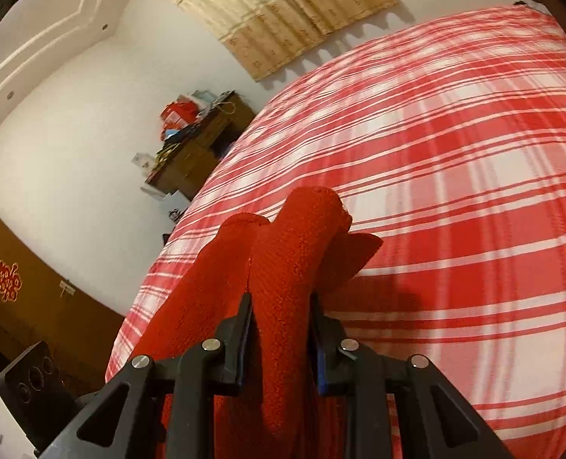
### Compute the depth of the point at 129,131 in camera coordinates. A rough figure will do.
191 centimeters

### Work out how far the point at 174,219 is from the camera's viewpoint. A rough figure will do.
211 centimeters

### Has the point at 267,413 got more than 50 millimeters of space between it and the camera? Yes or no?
Yes

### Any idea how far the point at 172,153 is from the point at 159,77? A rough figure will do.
138 centimeters

